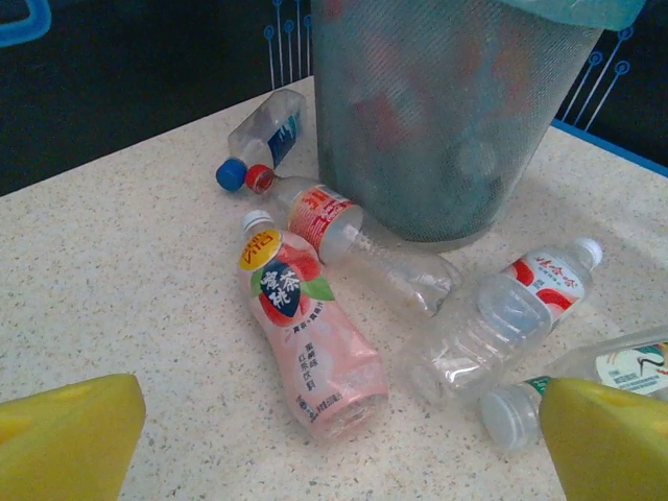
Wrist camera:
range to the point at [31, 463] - 6.2 centimetres
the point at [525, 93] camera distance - 27.3 centimetres
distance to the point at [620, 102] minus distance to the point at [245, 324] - 21.2 centimetres
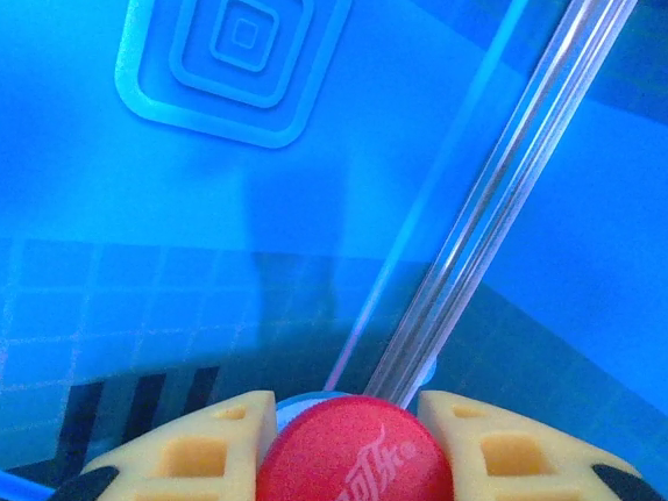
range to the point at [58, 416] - 30.3 centimetres
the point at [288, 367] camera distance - 41.9 centimetres
